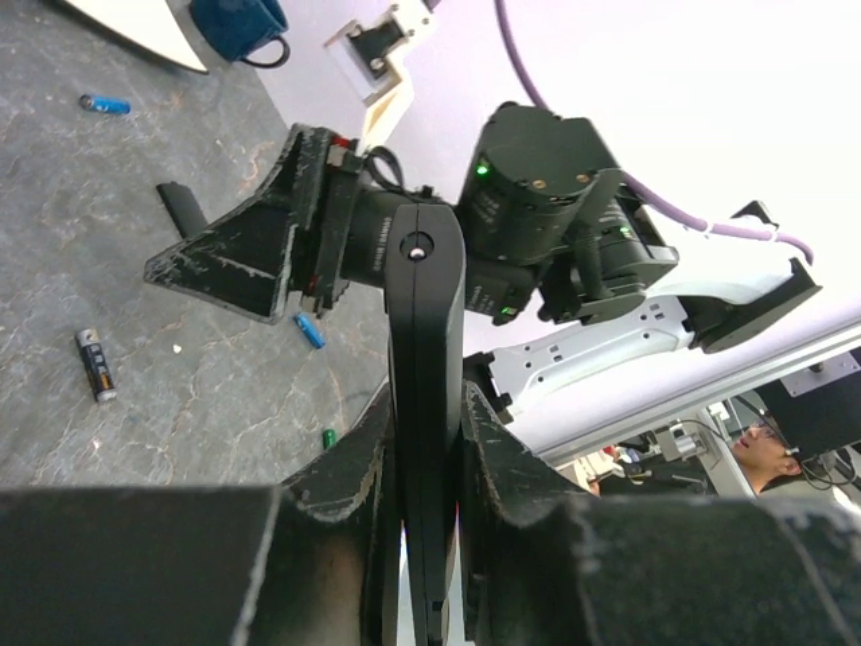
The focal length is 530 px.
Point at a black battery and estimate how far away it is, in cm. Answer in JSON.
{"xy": [88, 342], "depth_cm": 29.8}
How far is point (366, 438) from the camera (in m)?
0.103
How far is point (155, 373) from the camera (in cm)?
33.7
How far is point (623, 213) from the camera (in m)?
0.324
